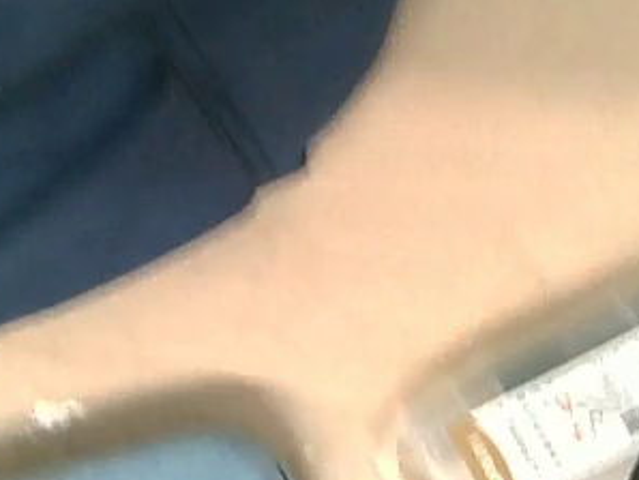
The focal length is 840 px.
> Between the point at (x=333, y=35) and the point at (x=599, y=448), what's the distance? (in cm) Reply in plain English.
Somewhere around 12.0 cm.
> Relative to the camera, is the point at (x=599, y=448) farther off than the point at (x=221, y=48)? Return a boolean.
true
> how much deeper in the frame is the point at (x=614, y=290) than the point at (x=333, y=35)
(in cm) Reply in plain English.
by 3.2 cm
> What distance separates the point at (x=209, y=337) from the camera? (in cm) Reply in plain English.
I'd say 24.2 cm.
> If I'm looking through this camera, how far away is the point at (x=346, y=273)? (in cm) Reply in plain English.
About 23.8 cm from the camera.
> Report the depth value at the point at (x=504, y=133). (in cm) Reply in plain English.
It's 23.3 cm away.
